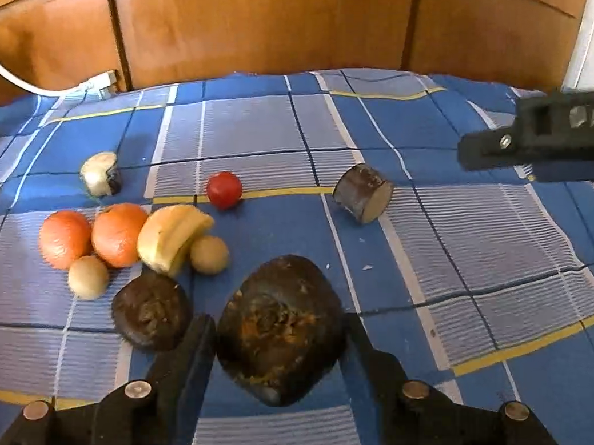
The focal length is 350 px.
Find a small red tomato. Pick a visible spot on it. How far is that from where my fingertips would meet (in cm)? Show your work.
Where the fingertips would meet: at (273, 321), depth ~ 13.1 cm
Small red tomato: at (224, 188), depth ~ 24.0 cm
Ahead = object depth - fingertip depth = 24.0 - 13.1 = 10.9 cm
Right of the fingertips ~ -3.4 cm
Down from the fingertips ~ -6.3 cm
Total distance = sqrt(ahead**2 + right**2 + down**2) = sqrt(10.9**2 + (-3.4)**2 + (-6.3)**2) = 13.0 cm
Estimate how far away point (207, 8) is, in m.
0.358
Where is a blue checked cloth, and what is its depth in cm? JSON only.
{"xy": [504, 286], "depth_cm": 20.1}
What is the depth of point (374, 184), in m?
0.226
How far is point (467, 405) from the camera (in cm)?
14.9
